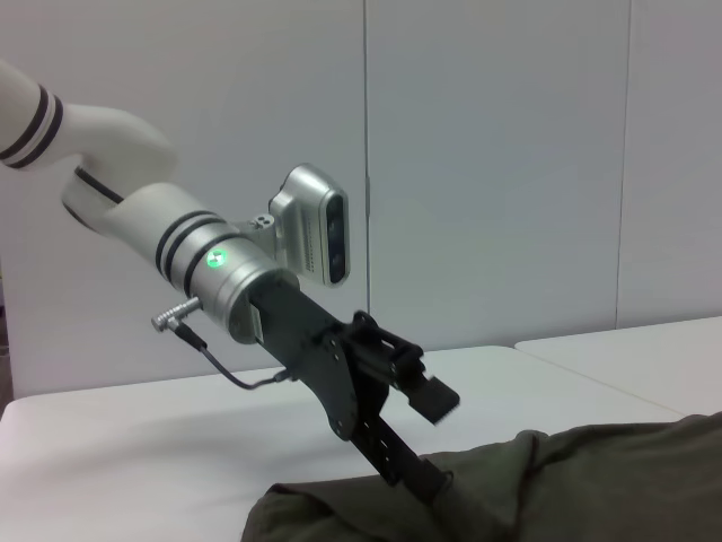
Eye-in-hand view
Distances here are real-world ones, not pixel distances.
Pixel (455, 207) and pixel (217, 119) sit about 32.4 cm from each other.
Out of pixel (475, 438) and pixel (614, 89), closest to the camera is pixel (475, 438).
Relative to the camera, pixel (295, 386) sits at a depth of 75.8 cm.
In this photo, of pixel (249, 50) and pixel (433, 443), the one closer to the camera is pixel (433, 443).
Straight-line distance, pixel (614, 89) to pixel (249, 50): 51.3 cm.
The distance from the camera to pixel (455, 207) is 90.1 cm.
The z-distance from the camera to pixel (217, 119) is 77.2 cm.
